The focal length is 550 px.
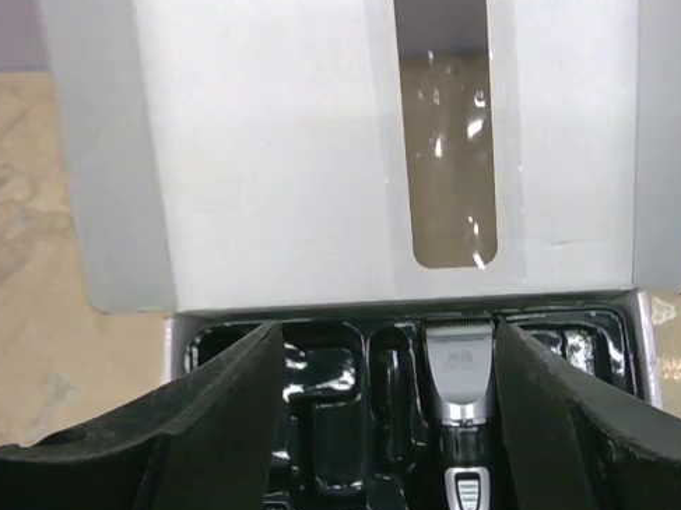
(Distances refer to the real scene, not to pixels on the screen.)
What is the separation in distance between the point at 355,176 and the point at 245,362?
0.611ft

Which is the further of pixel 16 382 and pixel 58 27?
pixel 16 382

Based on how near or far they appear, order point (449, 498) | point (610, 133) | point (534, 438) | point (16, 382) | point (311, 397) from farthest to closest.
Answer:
point (16, 382) > point (311, 397) > point (449, 498) > point (610, 133) > point (534, 438)

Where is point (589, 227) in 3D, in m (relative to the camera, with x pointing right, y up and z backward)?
(0.127, 0.014, -0.270)

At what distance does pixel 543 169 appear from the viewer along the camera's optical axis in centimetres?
26.5

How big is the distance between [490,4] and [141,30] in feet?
0.56

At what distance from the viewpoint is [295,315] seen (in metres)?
0.33

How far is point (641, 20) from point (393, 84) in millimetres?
114

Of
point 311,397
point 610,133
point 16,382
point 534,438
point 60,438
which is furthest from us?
point 16,382

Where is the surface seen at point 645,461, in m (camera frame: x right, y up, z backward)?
(0.034, -0.023, -0.057)

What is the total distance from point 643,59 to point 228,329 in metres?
0.26

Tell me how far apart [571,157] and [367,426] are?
18.2 centimetres

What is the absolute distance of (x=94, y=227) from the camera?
273 mm

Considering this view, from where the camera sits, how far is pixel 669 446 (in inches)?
2.50

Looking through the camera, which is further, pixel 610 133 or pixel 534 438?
pixel 610 133

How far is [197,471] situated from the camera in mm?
84

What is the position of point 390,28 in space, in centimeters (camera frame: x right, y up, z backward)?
(2.4, 10.7, -26.0)

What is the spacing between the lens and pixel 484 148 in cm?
26.8

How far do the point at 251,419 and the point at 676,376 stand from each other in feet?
1.01

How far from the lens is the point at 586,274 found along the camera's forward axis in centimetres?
27.8

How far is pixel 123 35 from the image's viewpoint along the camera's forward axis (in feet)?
0.93

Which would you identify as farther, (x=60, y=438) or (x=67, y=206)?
(x=67, y=206)

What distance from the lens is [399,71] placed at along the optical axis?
10.47 inches
